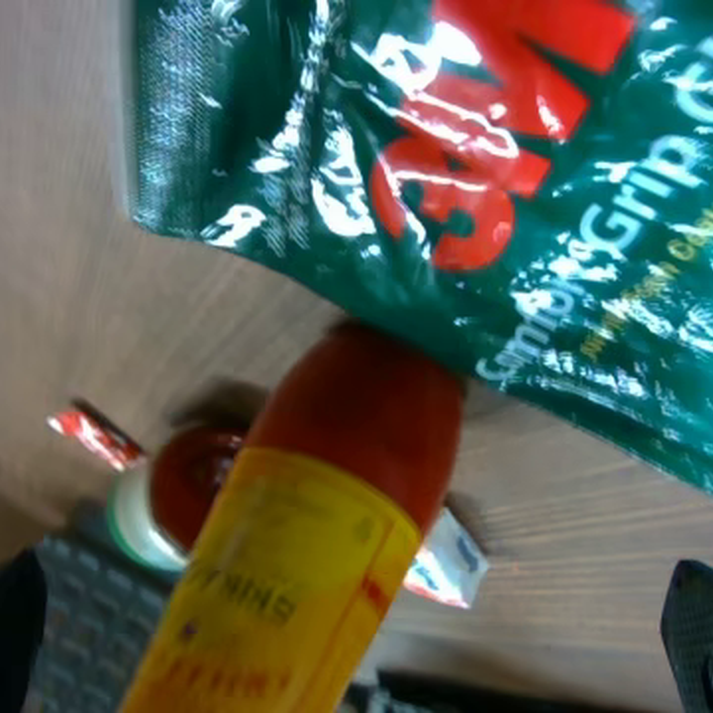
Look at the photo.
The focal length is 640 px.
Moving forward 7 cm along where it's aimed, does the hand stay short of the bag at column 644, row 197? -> no
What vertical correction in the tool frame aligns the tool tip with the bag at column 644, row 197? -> 5.1 cm up
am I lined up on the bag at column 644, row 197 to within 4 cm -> no
